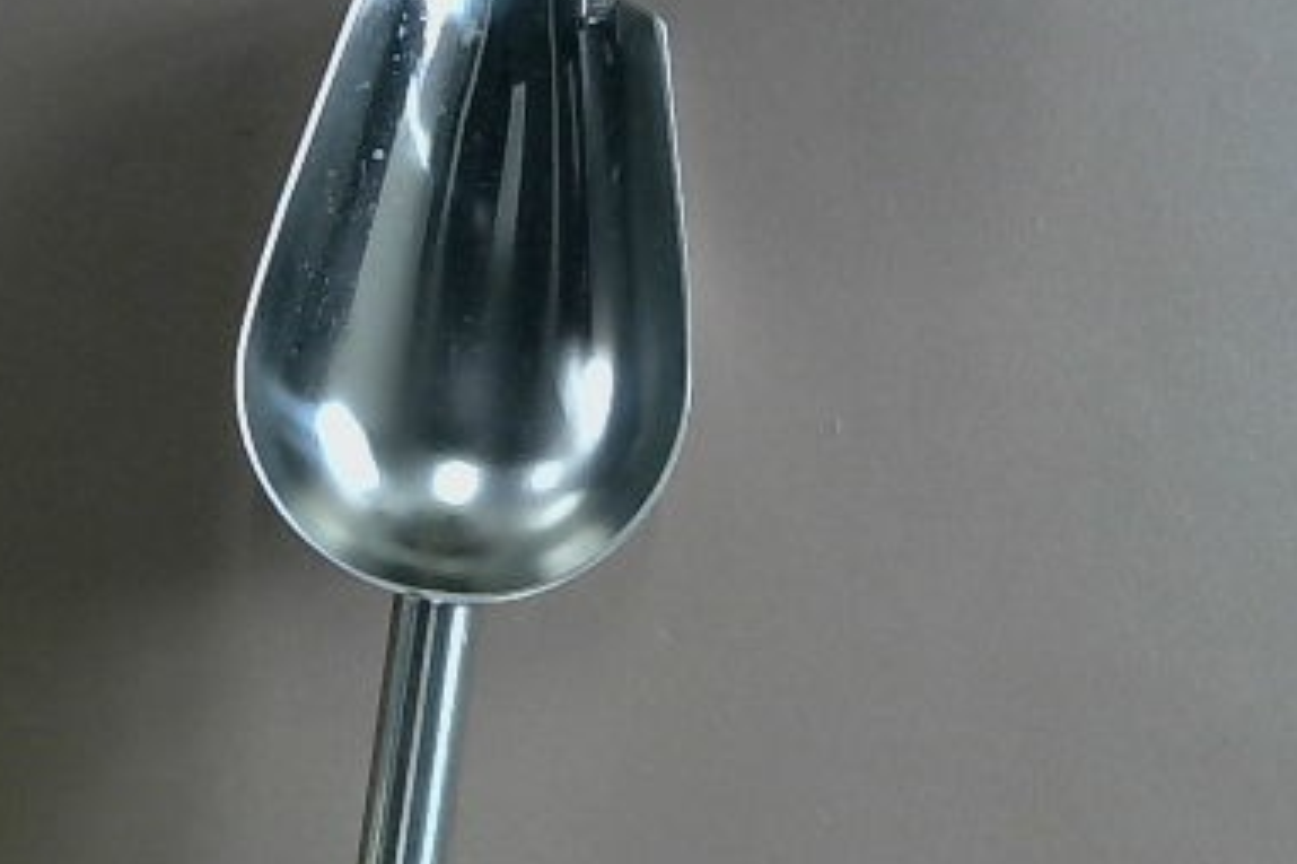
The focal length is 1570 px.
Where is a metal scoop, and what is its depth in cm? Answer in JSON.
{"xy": [465, 333], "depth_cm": 34.9}
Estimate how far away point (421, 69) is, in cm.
35.7
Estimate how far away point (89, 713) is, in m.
0.385
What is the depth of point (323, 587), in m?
0.383
